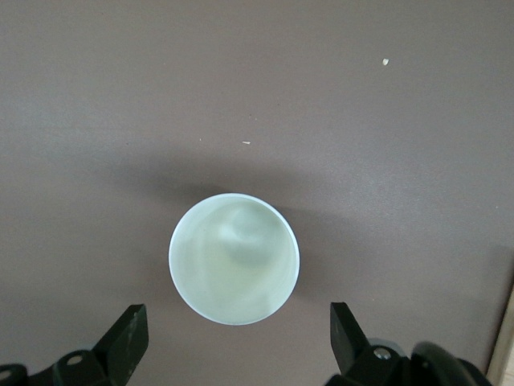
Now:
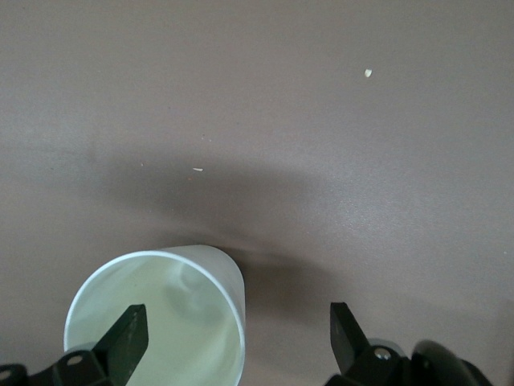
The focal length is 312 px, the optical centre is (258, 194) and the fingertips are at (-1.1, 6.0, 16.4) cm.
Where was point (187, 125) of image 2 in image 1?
[237, 107]
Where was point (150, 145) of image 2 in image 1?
[207, 123]
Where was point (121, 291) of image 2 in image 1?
[198, 232]
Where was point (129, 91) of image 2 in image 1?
[189, 79]
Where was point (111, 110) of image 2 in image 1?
[174, 95]
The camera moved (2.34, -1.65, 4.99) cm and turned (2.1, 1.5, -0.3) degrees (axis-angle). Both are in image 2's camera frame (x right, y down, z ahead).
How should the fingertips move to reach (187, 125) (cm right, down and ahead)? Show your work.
Match in image 1: (237, 107)
Lens distortion: small
Without the rotation = (237, 107) rotated by (-2.1, -1.5, 0.3) degrees = (229, 119)
Disparity in x = 229 - 187 = 42 px
Pixels from centre = 229 - 258 = -29 px
Depth = (focal length · move right - pixels from centre · move ahead) / disparity = (312 · 2.34 - (-29) · 4.99) / 42 = (730.08 - (-144.71)) / 42 = 874.79 / 42 = 20.8 cm
Right of the camera = (x - centre x) · depth / focal length = (187 - 258) · 20.8 / 312 = -4.7 cm
Down from the camera = (y - centre y) · depth / focal length = (125 - 194) · 20.8 / 312 = -4.6 cm
Offset = (right, down, depth) - fingertips = (-4.7, -4.6, 20.8) - (-1.1, 6.0, 16.4) = (-3.6, -10.6, 4.4) cm
Would closing now pinch that exact spot? no
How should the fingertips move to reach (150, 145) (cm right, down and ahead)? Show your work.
Match in image 1: (207, 123)
Lens distortion: small
Without the rotation = (207, 123) rotated by (-2.1, -1.5, 0.3) degrees = (199, 134)
Disparity in x = 199 - 150 = 49 px
Pixels from centre = 199 - 258 = -59 px
Depth = (focal length · move right - pixels from centre · move ahead) / disparity = (312 · 2.34 - (-59) · 4.99) / 49 = (730.08 - (-294.41)) / 49 = 1024.49 / 49 = 20.9 cm
Right of the camera = (x - centre x) · depth / focal length = (150 - 258) · 20.9 / 312 = -7.2 cm
Down from the camera = (y - centre y) · depth / focal length = (145 - 194) · 20.9 / 312 = -3.3 cm
Offset = (right, down, depth) - fingertips = (-7.2, -3.3, 20.9) - (-1.1, 6.0, 16.4) = (-6.1, -9.3, 4.5) cm
Would closing now pinch that exact spot? no
